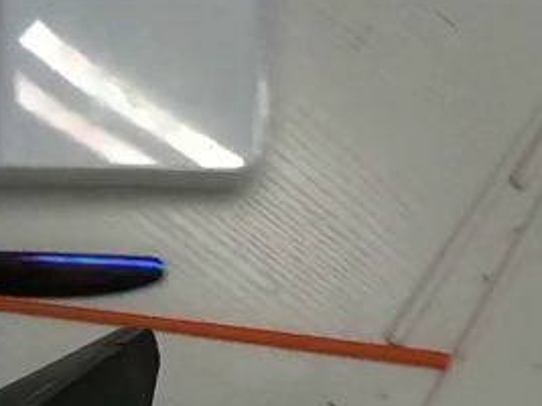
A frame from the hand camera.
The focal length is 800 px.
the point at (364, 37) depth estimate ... 339 mm
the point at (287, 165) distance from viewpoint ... 330 mm
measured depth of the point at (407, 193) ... 331 mm
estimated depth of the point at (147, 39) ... 330 mm
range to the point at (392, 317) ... 323 mm
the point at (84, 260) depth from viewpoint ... 318 mm
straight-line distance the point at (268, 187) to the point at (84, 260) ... 76 mm
